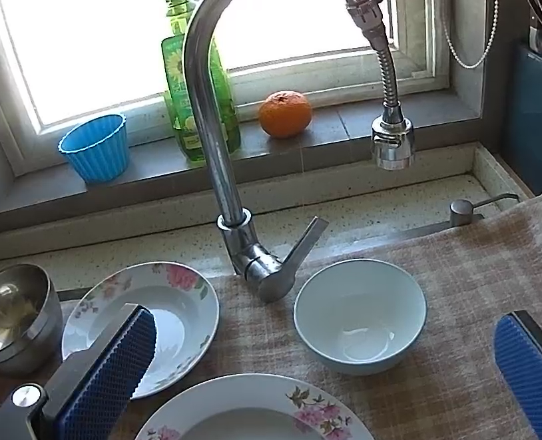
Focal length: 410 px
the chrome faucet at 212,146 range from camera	37 centimetres.
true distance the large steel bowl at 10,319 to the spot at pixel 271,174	40 centimetres.
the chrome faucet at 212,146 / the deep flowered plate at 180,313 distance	19 centimetres.
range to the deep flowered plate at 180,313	43 centimetres.
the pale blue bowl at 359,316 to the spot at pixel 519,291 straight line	17 centimetres.
